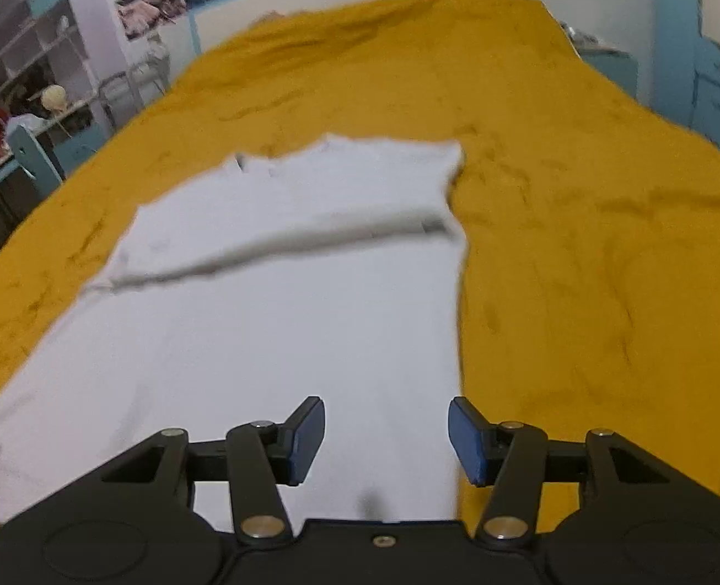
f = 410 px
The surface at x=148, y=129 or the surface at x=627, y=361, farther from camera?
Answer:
The surface at x=148, y=129
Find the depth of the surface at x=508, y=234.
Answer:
33.9 centimetres
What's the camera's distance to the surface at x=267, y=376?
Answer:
26.5 centimetres
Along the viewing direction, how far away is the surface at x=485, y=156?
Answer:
48.4 centimetres
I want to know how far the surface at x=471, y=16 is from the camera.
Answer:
122.5 centimetres
